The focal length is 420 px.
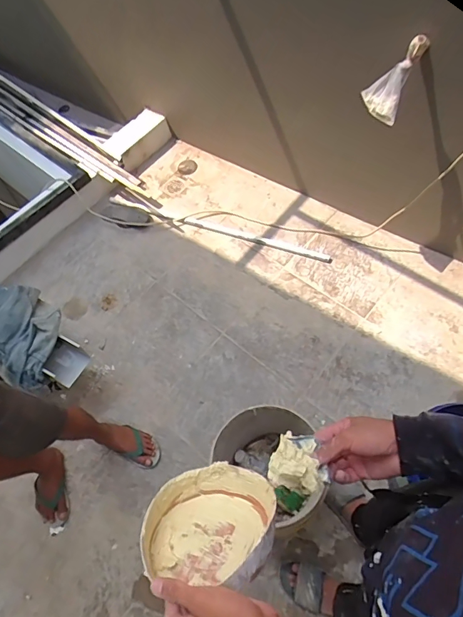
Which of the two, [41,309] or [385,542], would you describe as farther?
[41,309]

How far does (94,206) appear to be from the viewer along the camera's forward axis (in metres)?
2.064

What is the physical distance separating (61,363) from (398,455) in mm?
1282

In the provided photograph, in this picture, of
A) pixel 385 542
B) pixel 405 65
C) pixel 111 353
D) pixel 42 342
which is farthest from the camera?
pixel 111 353

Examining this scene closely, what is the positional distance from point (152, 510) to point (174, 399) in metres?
1.062

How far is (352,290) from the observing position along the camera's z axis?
1.784 meters

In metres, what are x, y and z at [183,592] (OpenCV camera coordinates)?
(-0.052, 0.306, 0.448)

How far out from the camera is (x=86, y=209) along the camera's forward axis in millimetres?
2043

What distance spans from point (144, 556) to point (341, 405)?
1.160 meters

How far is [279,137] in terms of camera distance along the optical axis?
5.859ft

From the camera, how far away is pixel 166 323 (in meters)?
1.779

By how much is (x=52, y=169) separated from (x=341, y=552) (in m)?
2.124

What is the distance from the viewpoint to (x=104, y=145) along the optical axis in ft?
7.907

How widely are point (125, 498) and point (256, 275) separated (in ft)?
3.392

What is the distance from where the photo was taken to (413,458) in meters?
0.491

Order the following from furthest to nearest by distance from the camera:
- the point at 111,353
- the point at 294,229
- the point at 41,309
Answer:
the point at 294,229 > the point at 111,353 > the point at 41,309

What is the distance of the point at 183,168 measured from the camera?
219.6 centimetres

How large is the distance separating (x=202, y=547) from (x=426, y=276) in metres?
1.587

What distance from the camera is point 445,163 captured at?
1444mm

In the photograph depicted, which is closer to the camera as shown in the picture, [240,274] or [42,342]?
[42,342]

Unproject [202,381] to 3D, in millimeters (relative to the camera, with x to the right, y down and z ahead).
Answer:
(-114, 286, 1633)

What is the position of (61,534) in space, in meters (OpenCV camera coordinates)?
(-0.585, 0.777, 1.431)

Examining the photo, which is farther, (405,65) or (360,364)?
(360,364)
